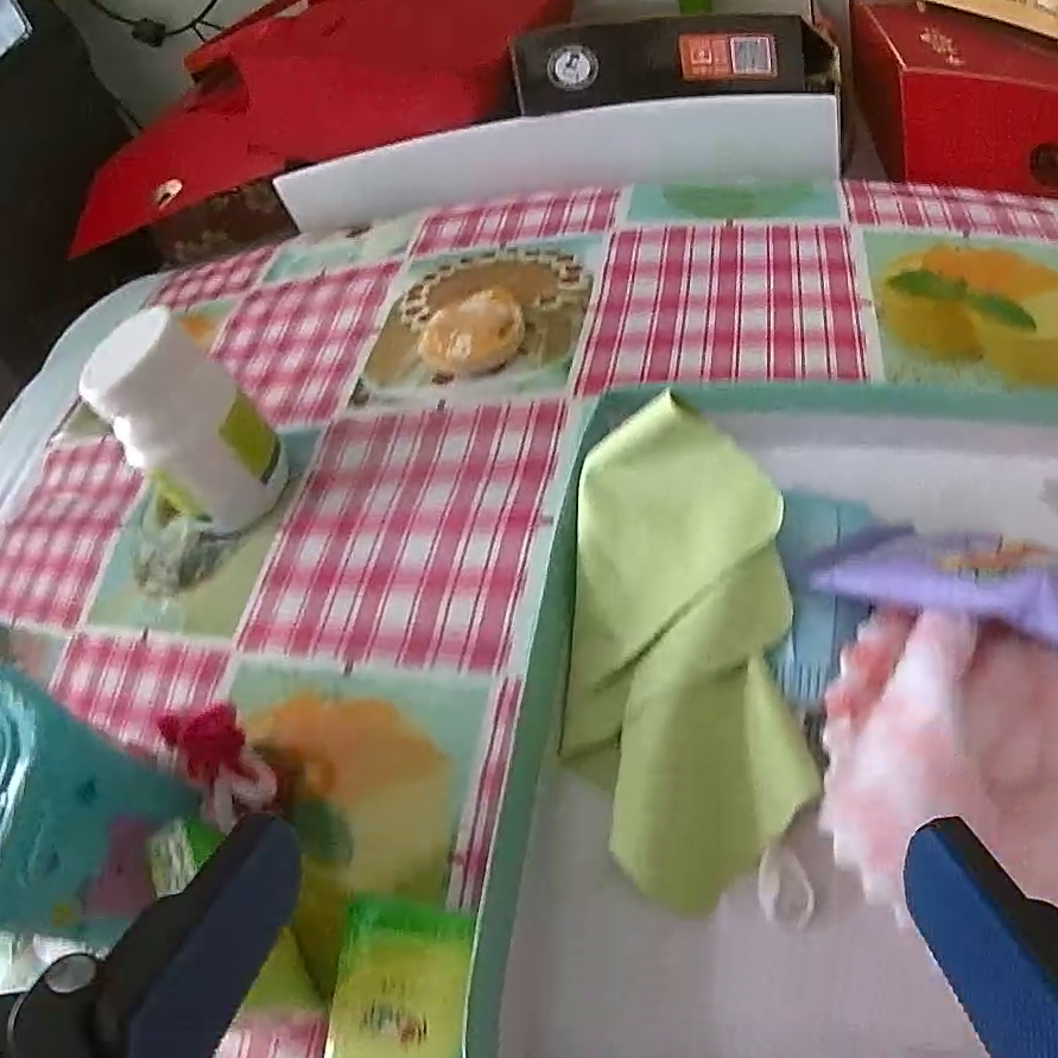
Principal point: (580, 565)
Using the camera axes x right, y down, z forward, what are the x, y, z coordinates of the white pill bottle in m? (-0.163, -0.070, 0.254)
